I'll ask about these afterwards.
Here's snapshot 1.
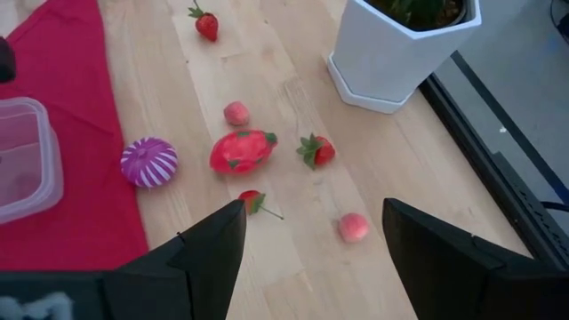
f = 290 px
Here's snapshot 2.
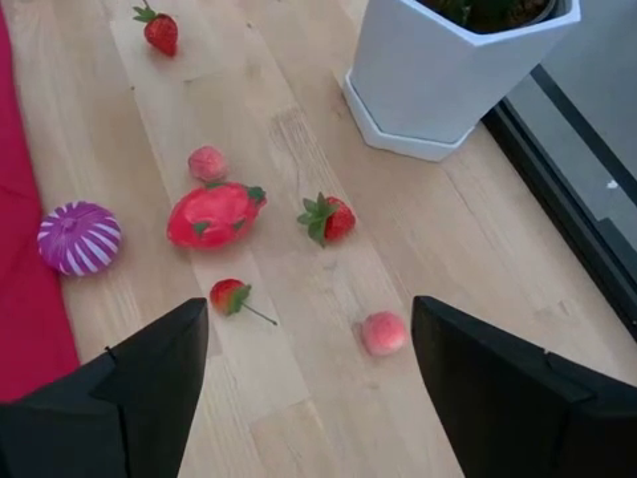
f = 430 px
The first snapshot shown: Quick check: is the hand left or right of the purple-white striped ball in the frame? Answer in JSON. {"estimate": "right"}
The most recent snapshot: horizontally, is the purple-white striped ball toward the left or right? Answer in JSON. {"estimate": "left"}
